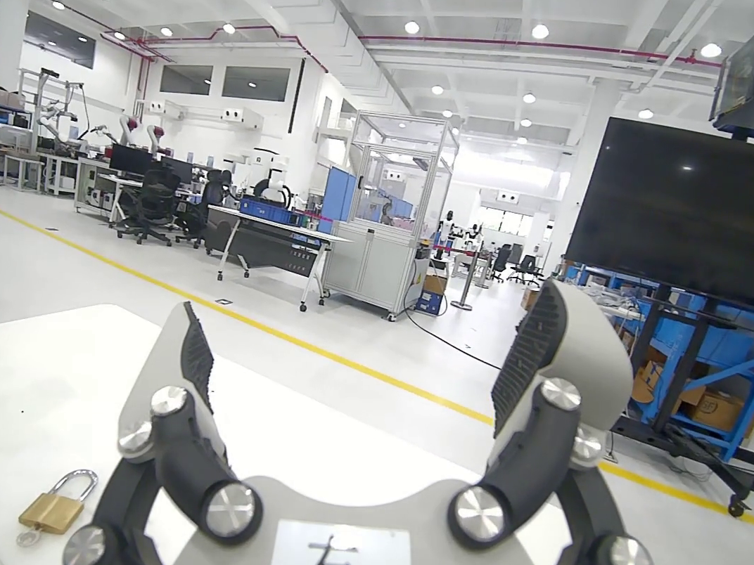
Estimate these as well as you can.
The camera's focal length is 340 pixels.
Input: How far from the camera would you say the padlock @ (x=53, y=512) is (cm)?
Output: About 31 centimeters.
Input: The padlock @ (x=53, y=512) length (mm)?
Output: About 73 millimeters.
